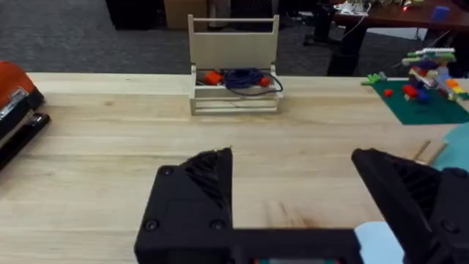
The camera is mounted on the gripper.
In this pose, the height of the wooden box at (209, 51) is 112mm.
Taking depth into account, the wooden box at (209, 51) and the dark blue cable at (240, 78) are 96mm apart.
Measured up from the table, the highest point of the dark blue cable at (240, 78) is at 57mm.
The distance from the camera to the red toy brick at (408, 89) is 591mm.
